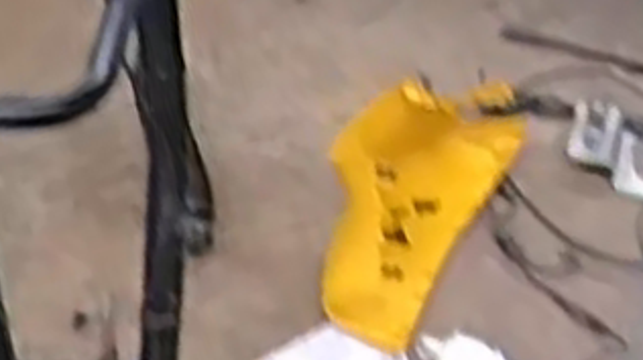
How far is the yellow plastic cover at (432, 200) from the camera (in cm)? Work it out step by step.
Edges: (504, 85), (360, 341)
Real size ≈ 26.6 cm
Size in pixels = √((504 - 360)² + (341 - 85)²) = 294 px
Focal length ≈ 1370 px
Depth = focal length · real size / size in pixels = 1370 · 26.6 / 294 = 124.0 cm
